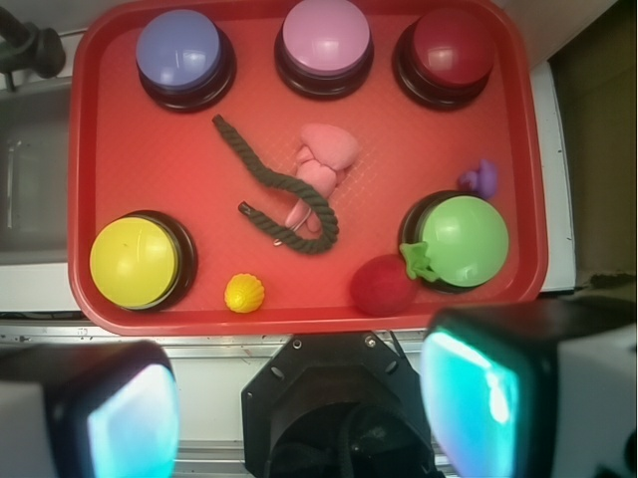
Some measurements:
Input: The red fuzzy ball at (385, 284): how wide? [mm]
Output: 49 mm
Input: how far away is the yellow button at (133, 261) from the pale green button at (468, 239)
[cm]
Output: 26.3 cm
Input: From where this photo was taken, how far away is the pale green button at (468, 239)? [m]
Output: 0.256 m
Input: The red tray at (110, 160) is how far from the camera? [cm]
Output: 28.9 cm
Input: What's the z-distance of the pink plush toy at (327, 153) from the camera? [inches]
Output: 10.2 in
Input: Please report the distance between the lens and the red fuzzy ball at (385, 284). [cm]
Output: 26.3 cm
